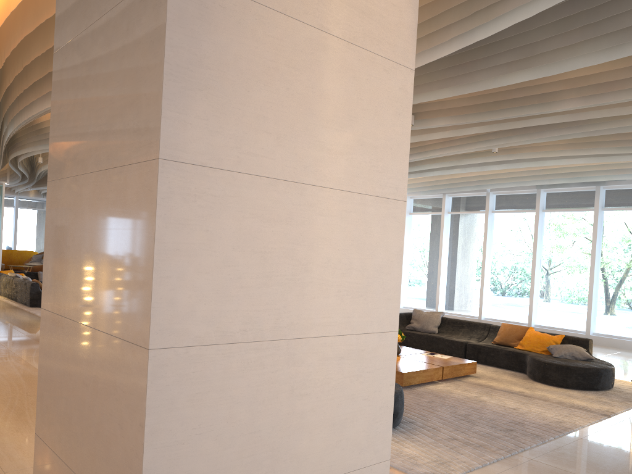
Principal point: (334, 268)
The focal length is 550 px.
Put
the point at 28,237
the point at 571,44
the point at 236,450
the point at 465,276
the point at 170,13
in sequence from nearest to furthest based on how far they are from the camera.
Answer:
the point at 170,13 < the point at 236,450 < the point at 571,44 < the point at 465,276 < the point at 28,237

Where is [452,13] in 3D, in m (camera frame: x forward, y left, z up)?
(4.72, -1.02, 2.20)

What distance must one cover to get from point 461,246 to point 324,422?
13.1m

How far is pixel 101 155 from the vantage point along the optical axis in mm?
2160

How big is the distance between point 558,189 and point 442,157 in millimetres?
3801

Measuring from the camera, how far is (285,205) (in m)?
2.14

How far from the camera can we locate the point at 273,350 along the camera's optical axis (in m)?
2.14

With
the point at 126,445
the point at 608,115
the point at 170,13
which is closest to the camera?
the point at 170,13

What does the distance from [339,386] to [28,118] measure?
360 inches

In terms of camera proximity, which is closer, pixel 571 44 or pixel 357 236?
pixel 357 236

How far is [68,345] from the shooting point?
2.38 m

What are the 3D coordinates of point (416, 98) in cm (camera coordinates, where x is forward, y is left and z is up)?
(662, -98, 206)

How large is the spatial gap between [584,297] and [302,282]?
38.7 feet

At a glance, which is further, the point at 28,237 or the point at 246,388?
the point at 28,237

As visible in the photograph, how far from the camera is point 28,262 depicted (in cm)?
2244

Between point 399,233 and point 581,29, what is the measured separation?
3.61 m

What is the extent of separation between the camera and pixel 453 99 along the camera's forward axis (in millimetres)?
7181

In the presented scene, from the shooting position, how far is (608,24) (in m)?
4.73

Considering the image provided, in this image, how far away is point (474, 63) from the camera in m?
5.86

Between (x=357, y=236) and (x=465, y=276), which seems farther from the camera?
(x=465, y=276)

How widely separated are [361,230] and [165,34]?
111cm

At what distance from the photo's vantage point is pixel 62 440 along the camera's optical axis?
2.41 meters

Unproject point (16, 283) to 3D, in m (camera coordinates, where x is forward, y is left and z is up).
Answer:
(13.42, 7.81, -0.37)
